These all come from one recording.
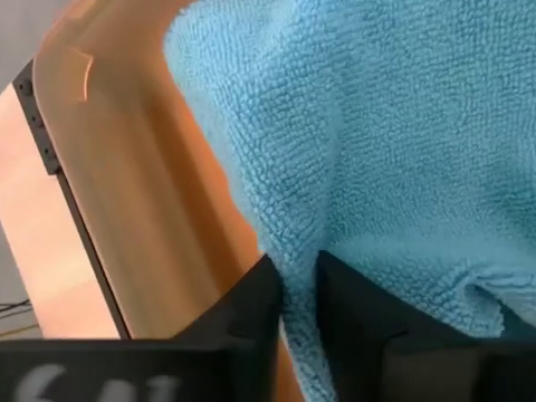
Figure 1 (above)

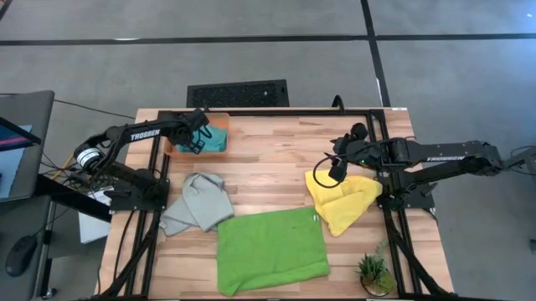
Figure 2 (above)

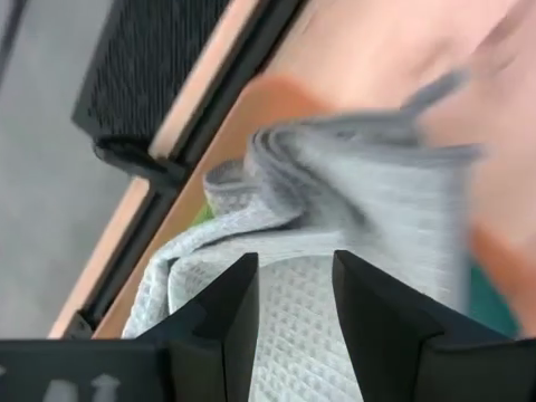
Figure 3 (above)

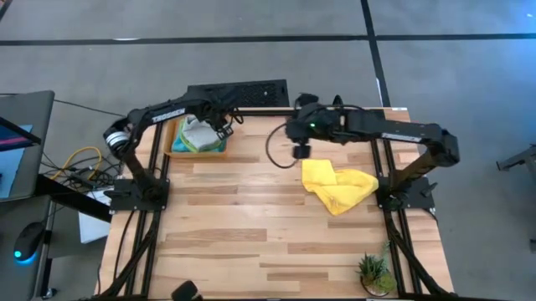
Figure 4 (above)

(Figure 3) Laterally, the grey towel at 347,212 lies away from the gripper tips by 2.7 cm right.
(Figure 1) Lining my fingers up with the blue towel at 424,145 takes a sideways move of 3.9 cm right.
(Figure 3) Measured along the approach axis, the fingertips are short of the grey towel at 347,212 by 4.9 cm.
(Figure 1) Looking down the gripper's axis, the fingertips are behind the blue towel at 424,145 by 1.1 cm.
